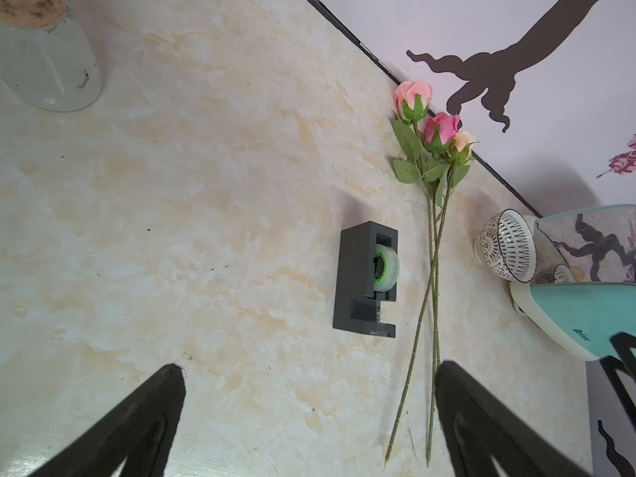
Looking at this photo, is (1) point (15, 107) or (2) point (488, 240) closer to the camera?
(1) point (15, 107)

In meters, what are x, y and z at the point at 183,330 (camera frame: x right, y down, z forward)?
(-0.122, 0.078, 0.238)

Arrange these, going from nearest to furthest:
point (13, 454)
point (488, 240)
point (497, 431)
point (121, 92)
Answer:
point (497, 431) < point (13, 454) < point (121, 92) < point (488, 240)

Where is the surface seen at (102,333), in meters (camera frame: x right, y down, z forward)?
(-0.174, 0.071, 0.208)

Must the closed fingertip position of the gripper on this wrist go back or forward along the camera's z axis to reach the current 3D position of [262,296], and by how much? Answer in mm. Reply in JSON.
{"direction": "forward", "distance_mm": 184}

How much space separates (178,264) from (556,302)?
58.6 centimetres

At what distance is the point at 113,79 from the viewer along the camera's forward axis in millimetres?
239

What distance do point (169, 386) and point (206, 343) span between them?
0.569ft

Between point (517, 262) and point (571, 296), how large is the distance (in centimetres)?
8.5

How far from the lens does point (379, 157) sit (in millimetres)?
407

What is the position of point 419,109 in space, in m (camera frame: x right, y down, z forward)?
(0.161, -0.193, 0.427)

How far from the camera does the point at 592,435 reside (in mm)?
585

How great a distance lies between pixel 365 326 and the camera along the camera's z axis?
10.78 inches

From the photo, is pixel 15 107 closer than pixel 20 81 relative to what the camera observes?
No

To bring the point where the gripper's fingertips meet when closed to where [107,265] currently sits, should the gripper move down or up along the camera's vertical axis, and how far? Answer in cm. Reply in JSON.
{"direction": "up", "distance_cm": 2.6}

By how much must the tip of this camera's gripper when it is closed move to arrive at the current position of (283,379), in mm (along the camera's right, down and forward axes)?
(-31, 88, 181)

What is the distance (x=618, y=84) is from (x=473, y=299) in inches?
15.25

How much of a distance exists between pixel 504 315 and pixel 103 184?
2.017ft

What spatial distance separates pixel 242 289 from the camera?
0.888 feet

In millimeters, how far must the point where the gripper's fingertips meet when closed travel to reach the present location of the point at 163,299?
191

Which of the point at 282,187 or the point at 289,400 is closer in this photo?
the point at 289,400

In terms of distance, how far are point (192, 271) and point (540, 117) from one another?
635 millimetres

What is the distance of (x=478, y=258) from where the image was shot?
0.485m

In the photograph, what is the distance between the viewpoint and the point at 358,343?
1.091 ft

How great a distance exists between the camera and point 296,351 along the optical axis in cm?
29.0

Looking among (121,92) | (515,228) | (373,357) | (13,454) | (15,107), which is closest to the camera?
(13,454)

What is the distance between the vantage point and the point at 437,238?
435 millimetres
